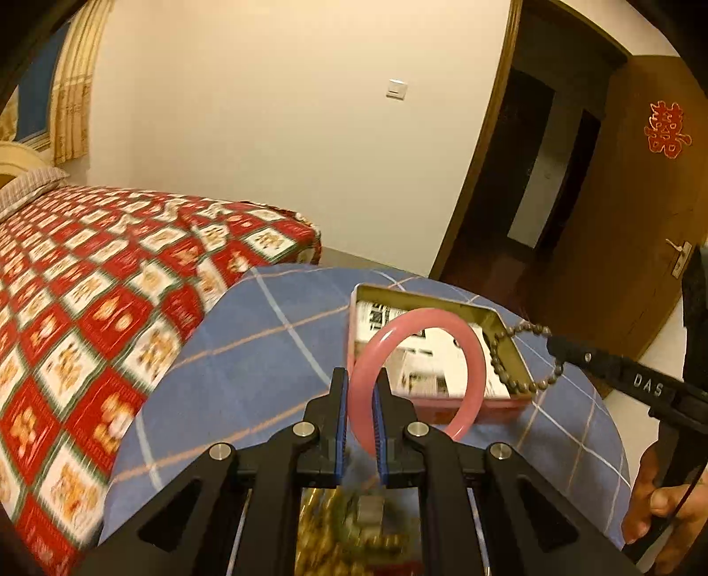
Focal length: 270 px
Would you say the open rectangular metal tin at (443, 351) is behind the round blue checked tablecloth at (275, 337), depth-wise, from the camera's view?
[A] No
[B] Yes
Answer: B
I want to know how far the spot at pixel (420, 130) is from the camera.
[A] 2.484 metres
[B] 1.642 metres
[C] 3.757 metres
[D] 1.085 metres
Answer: D
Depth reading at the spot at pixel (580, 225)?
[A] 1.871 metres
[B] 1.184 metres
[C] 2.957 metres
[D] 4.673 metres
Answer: B
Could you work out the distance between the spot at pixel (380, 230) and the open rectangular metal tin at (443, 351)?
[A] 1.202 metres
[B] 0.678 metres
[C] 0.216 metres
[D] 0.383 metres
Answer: A
